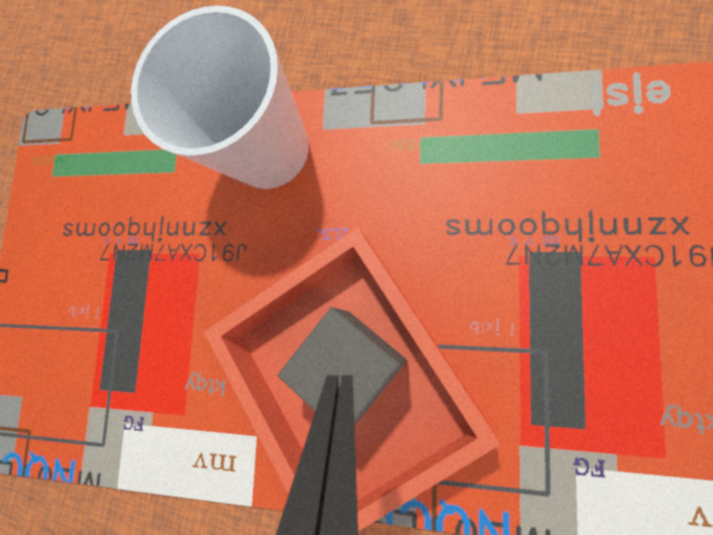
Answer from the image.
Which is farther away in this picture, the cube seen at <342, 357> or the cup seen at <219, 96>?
the cup
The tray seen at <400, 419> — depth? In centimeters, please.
23.8 centimeters
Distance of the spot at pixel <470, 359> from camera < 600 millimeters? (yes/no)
yes
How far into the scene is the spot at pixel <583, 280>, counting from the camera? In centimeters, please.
23.3 centimeters
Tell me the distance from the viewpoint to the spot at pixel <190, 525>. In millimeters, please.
259 millimeters
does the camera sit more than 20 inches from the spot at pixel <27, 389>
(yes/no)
no
